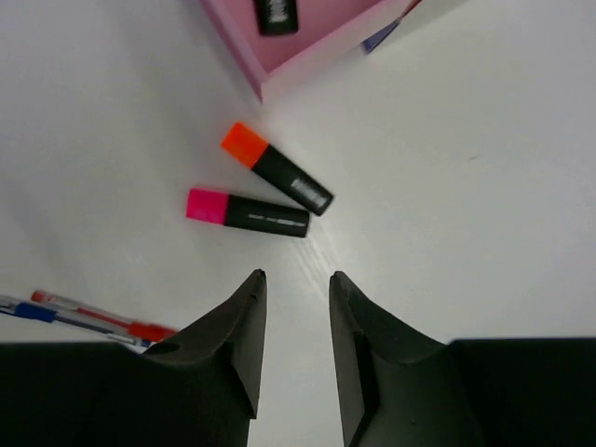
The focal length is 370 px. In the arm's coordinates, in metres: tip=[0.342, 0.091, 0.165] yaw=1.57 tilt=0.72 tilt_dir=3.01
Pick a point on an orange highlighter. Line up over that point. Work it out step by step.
Orange highlighter: pixel (277, 169)
Going straight down, the gripper lands at: (276, 225)
Gap right in the image ~ 0.001 m
Gap up in the image ~ 0.047 m
Image right, in the arm's axes = (cos(yaw), sin(yaw)) = (cos(1.57), sin(1.57)) = (0.001, 1.000)
Image up, in the arm's axes = (-sin(yaw), cos(yaw)) = (-1.000, 0.001)
Move = gap right * image right + gap up * image up = 0.001 * (0.001, 1.000) + 0.047 * (-1.000, 0.001) = (-0.047, 0.001) m
Goal = tip + move = (0.342, 0.091) + (-0.047, 0.001) = (0.295, 0.092) m
Distance to move = sqrt((-0.047)**2 + 0.001**2) = 0.047 m
Lined up already (within 0.02 m)? 0.047 >= 0.02, so no
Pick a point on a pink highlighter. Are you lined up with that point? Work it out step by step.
Pink highlighter: pixel (247, 211)
Going straight down, the gripper lands at: (276, 225)
Gap right in the image ~ -0.024 m
Gap up in the image ~ 0.012 m
Image right, in the arm's axes = (cos(yaw), sin(yaw)) = (cos(1.57), sin(1.57)) = (0.001, 1.000)
Image up, in the arm's axes = (-sin(yaw), cos(yaw)) = (-1.000, 0.001)
Move = gap right * image right + gap up * image up = -0.024 * (0.001, 1.000) + 0.012 * (-1.000, 0.001) = (-0.012, -0.024) m
Goal = tip + move = (0.342, 0.091) + (-0.012, -0.024) = (0.330, 0.067) m
Distance to move = sqrt((-0.012)**2 + (-0.024)**2) = 0.027 m
Lined up (within 0.02 m)? 0.027 >= 0.02, so no
